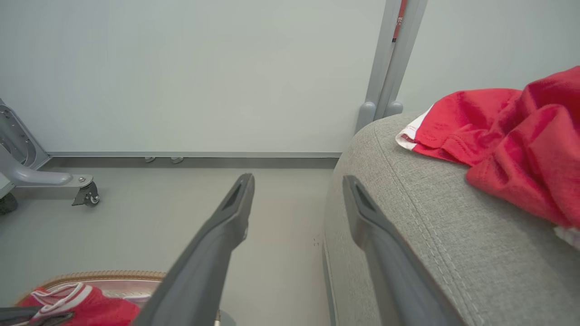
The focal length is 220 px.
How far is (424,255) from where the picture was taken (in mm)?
163

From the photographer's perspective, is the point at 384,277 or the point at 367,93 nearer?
the point at 384,277

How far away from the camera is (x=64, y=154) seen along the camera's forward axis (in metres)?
0.668

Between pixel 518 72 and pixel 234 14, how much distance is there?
0.677m

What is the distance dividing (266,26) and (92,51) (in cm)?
40.5

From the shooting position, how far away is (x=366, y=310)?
0.200 metres

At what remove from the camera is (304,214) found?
1.971 ft

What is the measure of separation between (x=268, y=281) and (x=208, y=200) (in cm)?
30.0

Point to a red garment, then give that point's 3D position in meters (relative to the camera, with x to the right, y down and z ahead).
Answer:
(511, 135), at (0.176, -0.035, 0.168)

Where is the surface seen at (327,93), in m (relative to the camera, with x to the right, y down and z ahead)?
(0.090, -0.215, 0.550)

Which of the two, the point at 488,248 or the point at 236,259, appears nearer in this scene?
the point at 488,248

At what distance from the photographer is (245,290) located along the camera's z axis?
45.5cm

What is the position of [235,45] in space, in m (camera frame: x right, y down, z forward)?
(-0.123, -0.296, 0.479)

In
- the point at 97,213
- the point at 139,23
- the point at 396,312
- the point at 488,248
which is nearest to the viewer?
the point at 396,312

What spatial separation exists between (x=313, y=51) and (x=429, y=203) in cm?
43.6

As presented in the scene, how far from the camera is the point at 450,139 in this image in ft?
0.667

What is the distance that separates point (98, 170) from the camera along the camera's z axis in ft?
2.382

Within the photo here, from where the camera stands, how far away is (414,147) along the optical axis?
0.223 metres
